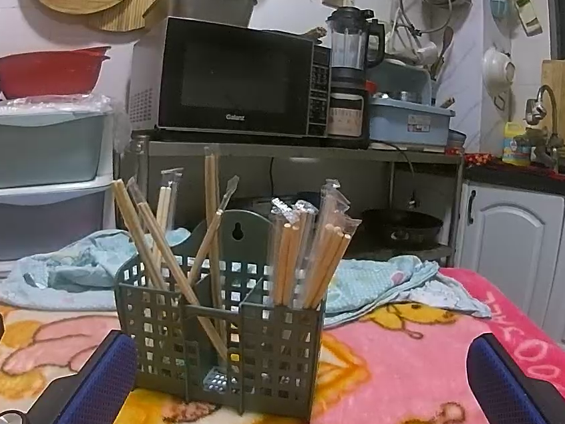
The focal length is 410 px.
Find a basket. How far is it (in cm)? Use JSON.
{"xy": [273, 344], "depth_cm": 30.9}
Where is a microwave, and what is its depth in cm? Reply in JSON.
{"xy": [199, 75], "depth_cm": 86.0}
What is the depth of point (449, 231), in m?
1.54
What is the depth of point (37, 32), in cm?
89.4
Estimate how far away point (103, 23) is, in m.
0.99
